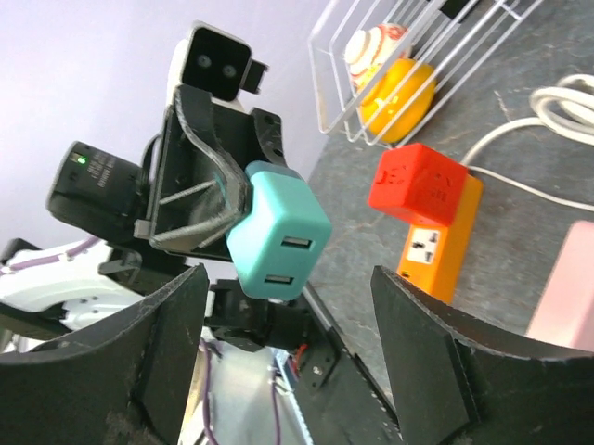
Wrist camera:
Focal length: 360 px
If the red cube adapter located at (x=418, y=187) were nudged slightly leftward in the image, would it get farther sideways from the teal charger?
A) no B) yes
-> A)
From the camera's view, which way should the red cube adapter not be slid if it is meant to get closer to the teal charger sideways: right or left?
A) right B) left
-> A)
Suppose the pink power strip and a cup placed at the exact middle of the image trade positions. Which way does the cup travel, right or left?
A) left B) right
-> B)
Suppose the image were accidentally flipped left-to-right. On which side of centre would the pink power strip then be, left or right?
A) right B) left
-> B)
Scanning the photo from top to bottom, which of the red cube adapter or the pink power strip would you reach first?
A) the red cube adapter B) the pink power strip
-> A)
